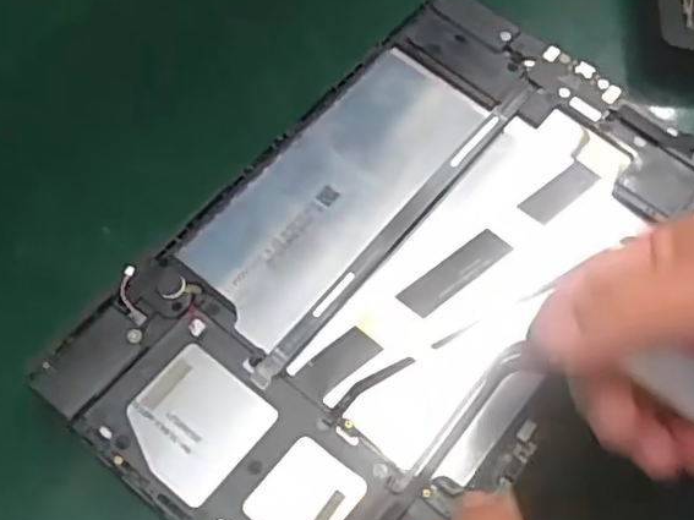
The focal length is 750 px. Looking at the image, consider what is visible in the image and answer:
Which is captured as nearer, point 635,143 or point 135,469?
point 135,469

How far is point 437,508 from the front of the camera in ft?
0.782

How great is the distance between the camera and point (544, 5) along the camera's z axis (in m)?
0.371

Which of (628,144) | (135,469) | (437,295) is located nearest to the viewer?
(135,469)

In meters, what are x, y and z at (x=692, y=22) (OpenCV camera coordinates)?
(0.163, -0.111, 0.350)

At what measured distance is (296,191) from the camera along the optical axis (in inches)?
11.40

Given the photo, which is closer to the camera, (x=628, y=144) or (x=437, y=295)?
(x=437, y=295)

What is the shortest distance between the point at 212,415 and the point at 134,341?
3.8 cm

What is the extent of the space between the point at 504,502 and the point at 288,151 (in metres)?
0.158

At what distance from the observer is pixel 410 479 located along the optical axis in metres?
0.244

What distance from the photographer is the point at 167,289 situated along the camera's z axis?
0.884 ft

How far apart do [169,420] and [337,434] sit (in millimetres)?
57

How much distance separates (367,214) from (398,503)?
108 millimetres

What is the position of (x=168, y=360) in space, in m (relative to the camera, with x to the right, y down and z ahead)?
(-0.062, 0.035, 0.262)

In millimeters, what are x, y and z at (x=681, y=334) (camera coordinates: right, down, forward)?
(89, 20, 193)

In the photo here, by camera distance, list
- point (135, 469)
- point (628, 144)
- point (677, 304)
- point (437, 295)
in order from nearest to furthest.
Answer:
point (677, 304) < point (135, 469) < point (437, 295) < point (628, 144)

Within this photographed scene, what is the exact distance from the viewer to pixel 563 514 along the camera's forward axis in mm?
281

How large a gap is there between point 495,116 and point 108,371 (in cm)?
17.7

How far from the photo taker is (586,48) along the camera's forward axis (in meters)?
0.359

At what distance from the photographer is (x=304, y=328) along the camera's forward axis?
0.261 m

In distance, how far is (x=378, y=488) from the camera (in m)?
0.242

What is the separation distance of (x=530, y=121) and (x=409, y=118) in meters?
0.050
